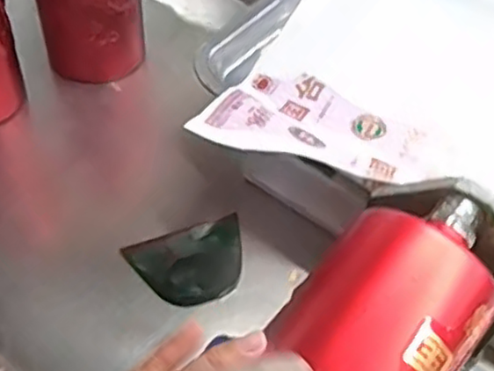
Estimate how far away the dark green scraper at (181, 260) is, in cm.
44.8
